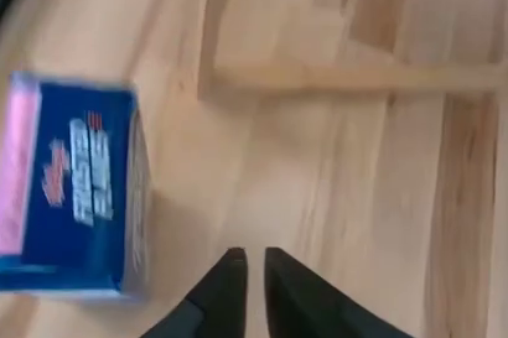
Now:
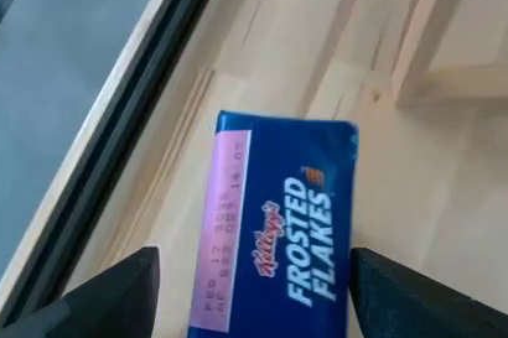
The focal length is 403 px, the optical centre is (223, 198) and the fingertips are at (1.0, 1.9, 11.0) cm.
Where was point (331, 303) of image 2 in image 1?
[108, 220]
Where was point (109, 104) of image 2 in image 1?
out of view
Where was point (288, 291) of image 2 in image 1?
[73, 211]
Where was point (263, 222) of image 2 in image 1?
[51, 157]
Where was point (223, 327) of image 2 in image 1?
[17, 247]
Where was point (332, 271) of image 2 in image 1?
[109, 193]
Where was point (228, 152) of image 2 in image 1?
[21, 108]
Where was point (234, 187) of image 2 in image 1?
[26, 134]
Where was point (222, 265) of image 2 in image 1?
[16, 195]
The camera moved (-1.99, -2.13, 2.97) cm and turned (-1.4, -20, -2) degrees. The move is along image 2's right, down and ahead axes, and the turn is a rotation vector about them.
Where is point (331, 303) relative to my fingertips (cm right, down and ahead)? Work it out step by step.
Match in image 1: (108, 220)
Lens distortion: small
With the camera's turn undone = (108, 220) rotated by (1.4, 20, 2) degrees = (251, 208)
Disparity in y = 208 − 303 = -95 px
Pixels from centre = 208 − 198 = 10 px
Depth = (focal length × move down − pixels from centre × move ahead) / disparity = (403 × (-2.13) − 10 × 2.97) / (-95) = (-858.39 − 29.7) / (-95) = -888.09 / (-95) = 9.3 cm
Right of the camera = (x − centre x) × depth / focal length = (331 − 223) × 9.3 / 403 = 2.5 cm
Down from the camera = (y − centre y) × depth / focal length = (303 − 198) × 9.3 / 403 = 2.4 cm
From the fingertips = (right, down, depth) − fingertips = (2.5, 2.4, 9.3) − (1.0, 1.9, 11.0) = (1.5, 0.5, -1.7) cm
Between the fingers? yes
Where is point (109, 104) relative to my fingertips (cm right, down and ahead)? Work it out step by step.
Match in image 1: out of view, so can't triangulate
Depth ≈ 25.8 cm
Right of the camera = (x − centre x) × depth / focal length = (109 − 223) × 25.8 / 403 = -7.3 cm
Down from the camera = (y − centre y) × depth / focal length = (104 − 198) × 25.8 / 403 = -6.0 cm
From the fingertips = (right, down, depth) − fingertips = (-7.3, -6.0, 25.8) − (1.0, 1.9, 11.0) = (-8.3, -7.9, 14.8) cm
Between the fingers? no
